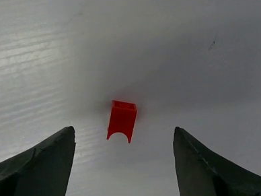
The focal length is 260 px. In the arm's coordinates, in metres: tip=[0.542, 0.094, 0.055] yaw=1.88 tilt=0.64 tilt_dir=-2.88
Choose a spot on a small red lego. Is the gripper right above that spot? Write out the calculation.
Small red lego: at (122, 119)
Spot straight below the gripper: (123, 121)
Error right in the picture ≈ -0.001 m
Error up in the picture ≈ 0.001 m
Picture right, in the arm's axes = (cos(yaw), sin(yaw)) = (cos(1.88), sin(1.88)) = (-0.304, 0.953)
Picture up, in the arm's axes = (-sin(yaw), cos(yaw)) = (-0.953, -0.304)
Move = error right × picture right + error up × picture up = -0.001 × (-0.304, 0.953) + 0.001 × (-0.953, -0.304) = (-0.001, -0.001) m
Goal = tip + move = (0.542, 0.094) + (-0.001, -0.001) = (0.541, 0.093) m
Length of the move = √((-0.001)² + (-0.001)²) = 0.001 m
Lined up (within 0.02 m)? 0.001 < 0.02, so yes
